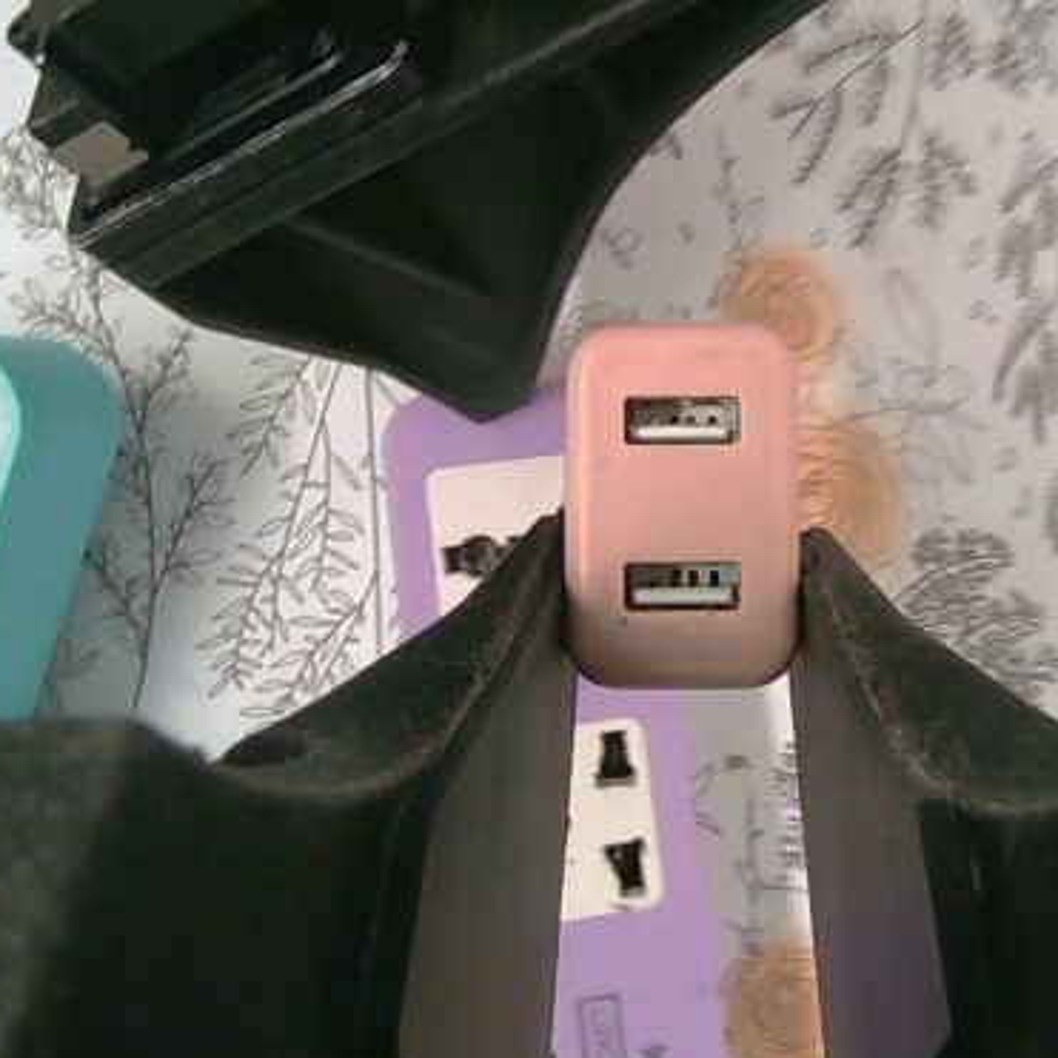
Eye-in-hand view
Length of the pink two-port USB plug at [682, 500] (longest side)? A rough figure will do. About 4 cm.
Could you work out the distance between the strip at [654, 982] and the pink two-port USB plug at [682, 500]? A rough figure will do. About 12 cm.
